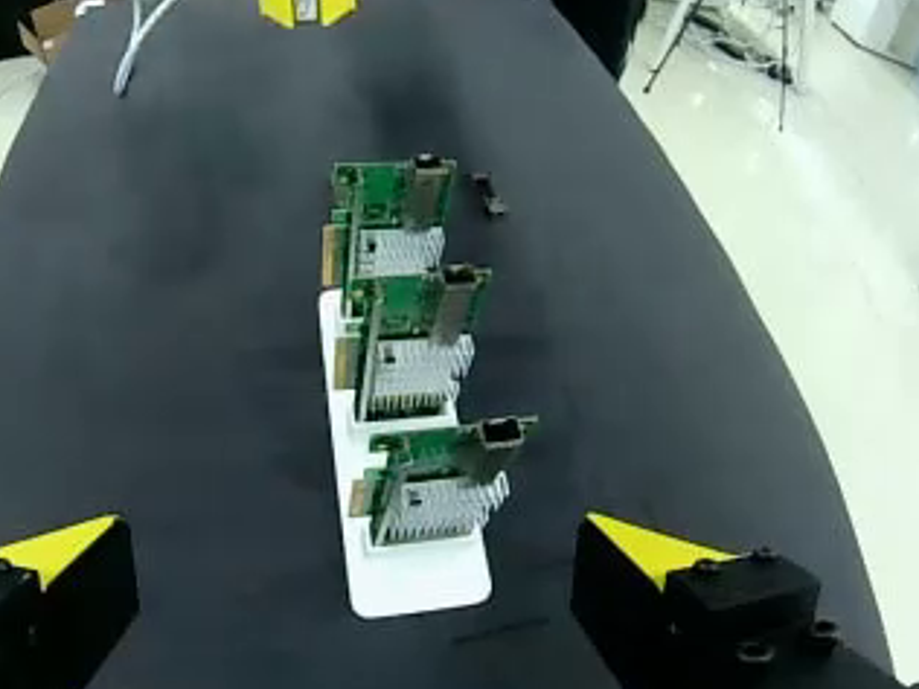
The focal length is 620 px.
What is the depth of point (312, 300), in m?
0.440
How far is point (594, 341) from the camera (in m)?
0.432
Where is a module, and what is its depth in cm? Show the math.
Position in the image: (405, 347)
Edge pixels: (346, 327), (473, 356)
Apparent span = √((473 - 346)² + (356 - 327)²) = 130 px
Real span ≈ 6.6 cm
Depth = focal length × real span / apparent span = 620 × 6.6 / 130 = 31.5 cm
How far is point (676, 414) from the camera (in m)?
0.397
